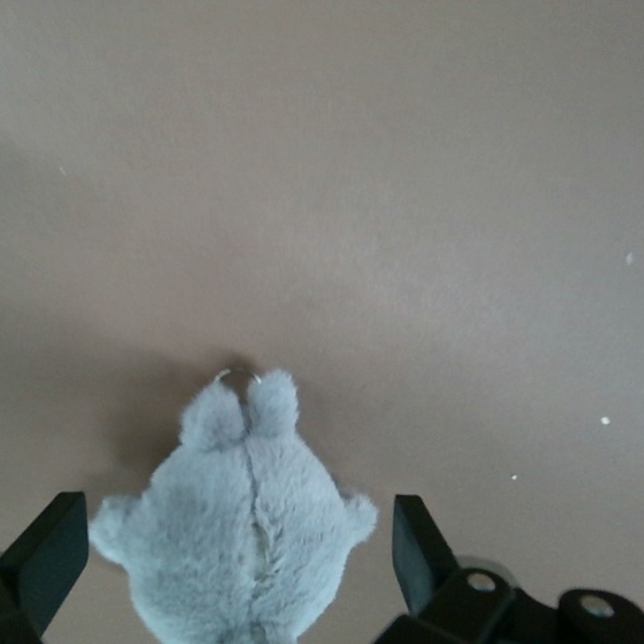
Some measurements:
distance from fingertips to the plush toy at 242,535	0.5 cm
